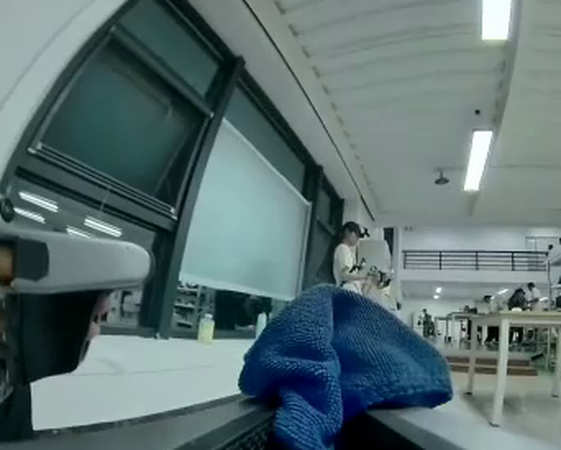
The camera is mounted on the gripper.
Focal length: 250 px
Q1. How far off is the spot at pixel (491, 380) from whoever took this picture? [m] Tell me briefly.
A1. Close to 1.77 meters.

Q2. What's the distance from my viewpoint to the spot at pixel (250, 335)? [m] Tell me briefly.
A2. Its depth is about 1.92 meters.

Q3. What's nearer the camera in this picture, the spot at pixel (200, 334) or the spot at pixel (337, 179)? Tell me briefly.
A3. Looks like the spot at pixel (200, 334).

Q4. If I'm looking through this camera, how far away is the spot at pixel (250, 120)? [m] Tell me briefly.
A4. The camera is 2.26 meters from the spot at pixel (250, 120).

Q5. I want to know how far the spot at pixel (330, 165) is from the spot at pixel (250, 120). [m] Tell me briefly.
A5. My estimate is 1.30 meters.

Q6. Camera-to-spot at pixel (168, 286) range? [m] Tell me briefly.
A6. Estimated at 1.27 meters.

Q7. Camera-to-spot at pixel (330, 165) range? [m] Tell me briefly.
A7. It's roughly 3.18 meters from the lens.

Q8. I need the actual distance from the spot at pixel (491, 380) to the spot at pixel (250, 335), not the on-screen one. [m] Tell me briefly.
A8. My estimate is 2.68 meters.

